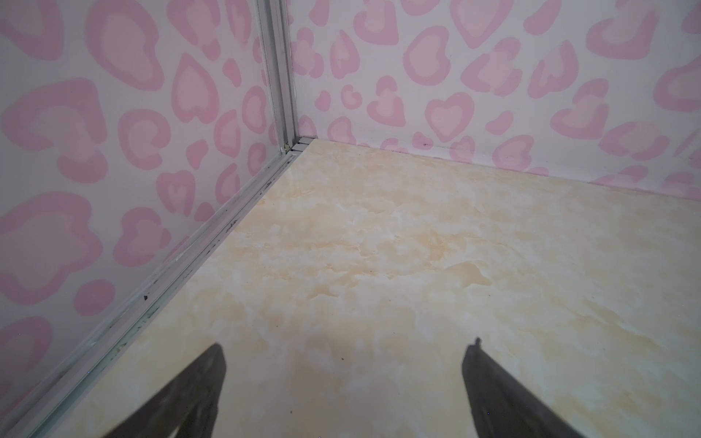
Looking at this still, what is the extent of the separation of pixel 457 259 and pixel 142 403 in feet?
0.944

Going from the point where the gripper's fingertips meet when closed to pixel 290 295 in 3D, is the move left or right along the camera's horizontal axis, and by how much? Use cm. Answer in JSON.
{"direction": "left", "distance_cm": 4.8}

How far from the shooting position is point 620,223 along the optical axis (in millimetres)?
302

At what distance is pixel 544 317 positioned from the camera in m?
0.216

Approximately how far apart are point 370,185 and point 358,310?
18.6 cm

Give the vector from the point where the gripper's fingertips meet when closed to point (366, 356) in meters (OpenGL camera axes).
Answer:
(0.020, -0.051, -0.099)

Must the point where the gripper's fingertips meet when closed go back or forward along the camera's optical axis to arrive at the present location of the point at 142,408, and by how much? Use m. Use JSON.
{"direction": "back", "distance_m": 0.028}

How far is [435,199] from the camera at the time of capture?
33.5 centimetres

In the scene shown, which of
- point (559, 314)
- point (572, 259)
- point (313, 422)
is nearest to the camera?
point (313, 422)

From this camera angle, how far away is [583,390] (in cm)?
17.7

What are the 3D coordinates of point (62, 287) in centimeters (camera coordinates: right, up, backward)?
(-25.3, -5.8, -22.1)

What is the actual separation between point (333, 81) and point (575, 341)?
0.447 metres

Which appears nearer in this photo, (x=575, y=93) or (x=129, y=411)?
(x=129, y=411)

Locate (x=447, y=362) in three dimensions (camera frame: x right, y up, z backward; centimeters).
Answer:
(8.2, -10.4, -19.0)

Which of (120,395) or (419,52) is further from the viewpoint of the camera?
(419,52)

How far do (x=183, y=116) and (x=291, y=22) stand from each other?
0.237 meters

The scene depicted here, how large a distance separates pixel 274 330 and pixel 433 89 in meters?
0.392

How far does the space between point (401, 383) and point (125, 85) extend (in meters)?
0.351

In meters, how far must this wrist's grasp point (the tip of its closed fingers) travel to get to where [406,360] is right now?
0.121

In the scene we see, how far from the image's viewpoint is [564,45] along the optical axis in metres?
0.316

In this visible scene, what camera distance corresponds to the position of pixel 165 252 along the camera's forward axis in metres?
0.313

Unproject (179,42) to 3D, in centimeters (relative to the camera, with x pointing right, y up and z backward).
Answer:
(-18.5, 18.7, -27.9)

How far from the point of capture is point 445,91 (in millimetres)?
388

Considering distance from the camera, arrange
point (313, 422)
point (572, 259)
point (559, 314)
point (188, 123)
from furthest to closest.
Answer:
point (188, 123), point (572, 259), point (559, 314), point (313, 422)

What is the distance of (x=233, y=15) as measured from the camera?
1.113ft

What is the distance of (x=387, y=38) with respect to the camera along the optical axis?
0.372 m

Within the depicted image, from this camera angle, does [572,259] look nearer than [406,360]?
No
